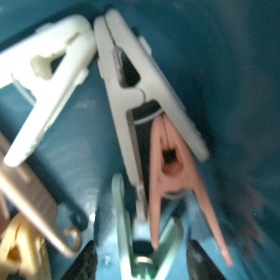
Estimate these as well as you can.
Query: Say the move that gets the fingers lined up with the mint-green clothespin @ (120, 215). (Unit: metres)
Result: Left by 0.009 meters, up by 0.027 meters.
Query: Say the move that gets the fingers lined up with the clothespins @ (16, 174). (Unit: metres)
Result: Left by 0.053 meters, up by 0.046 meters.
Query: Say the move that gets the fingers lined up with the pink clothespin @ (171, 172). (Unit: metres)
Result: Right by 0.014 meters, up by 0.048 meters.
